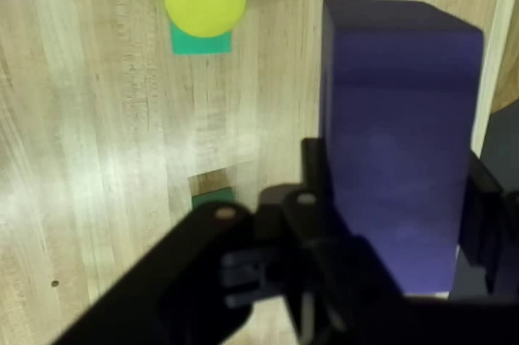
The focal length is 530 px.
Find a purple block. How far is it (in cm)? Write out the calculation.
Position in the image: (402, 145)
Edge pixels: (323, 145), (470, 149)
Span in the image = √((470 - 323)² + (149 - 145)²) = 147 px
Physical span ≈ 4.1 cm
Distance = focal length · physical span / span in the image = 530 · 4.1 / 147 = 14.8 cm
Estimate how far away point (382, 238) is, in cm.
15.2
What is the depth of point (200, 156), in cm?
46.6
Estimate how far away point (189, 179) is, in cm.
47.3
